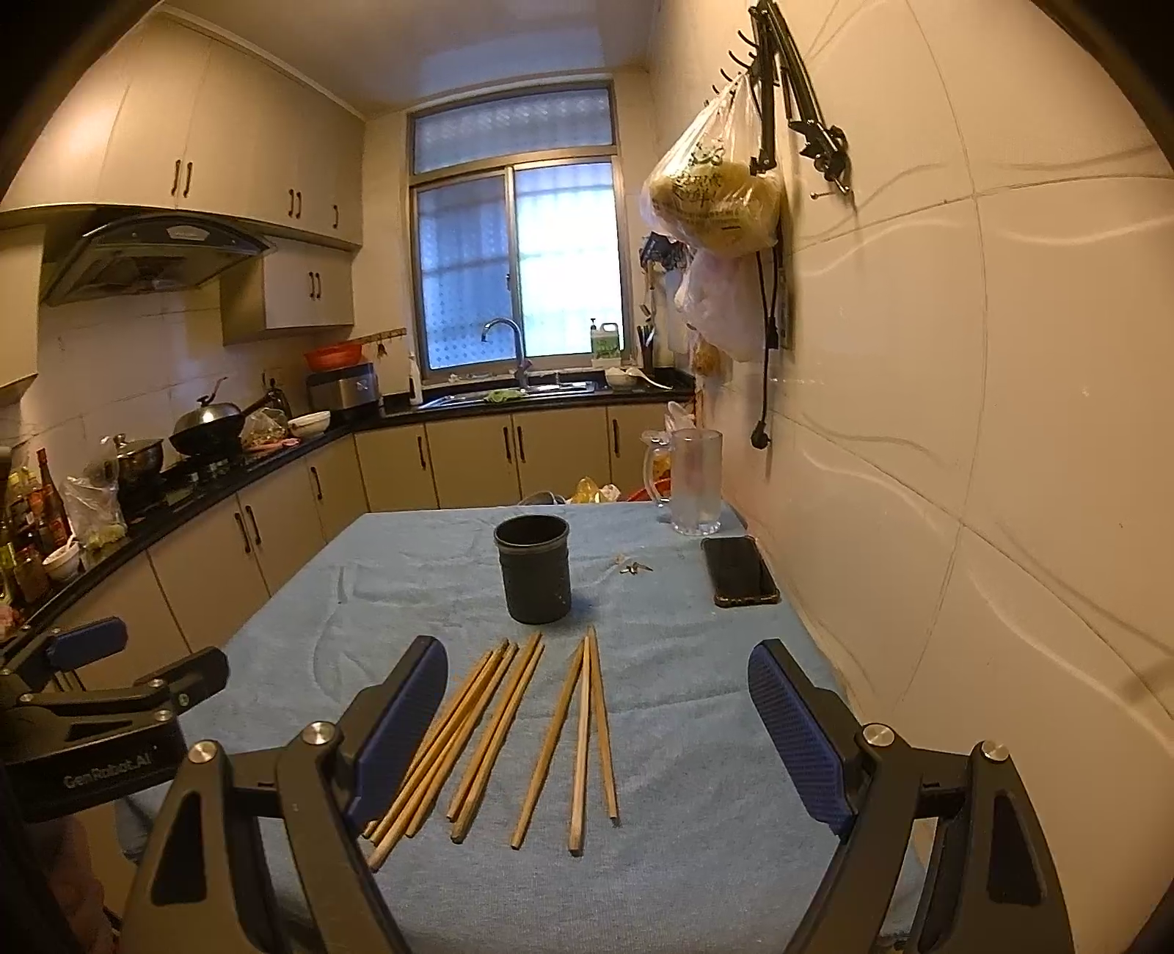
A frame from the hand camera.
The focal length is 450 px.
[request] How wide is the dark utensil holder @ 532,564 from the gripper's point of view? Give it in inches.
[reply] Best guess: 2.8 in.
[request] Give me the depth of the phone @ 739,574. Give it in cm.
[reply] Approximately 54.0 cm.
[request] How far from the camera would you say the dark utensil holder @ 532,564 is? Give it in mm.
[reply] The depth is 458 mm.
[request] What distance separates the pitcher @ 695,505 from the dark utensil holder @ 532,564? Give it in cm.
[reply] It's about 30.4 cm.
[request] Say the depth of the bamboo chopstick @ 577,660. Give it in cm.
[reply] The camera is 42.0 cm from the bamboo chopstick @ 577,660.
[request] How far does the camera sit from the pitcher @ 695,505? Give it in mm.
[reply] The camera is 664 mm from the pitcher @ 695,505.
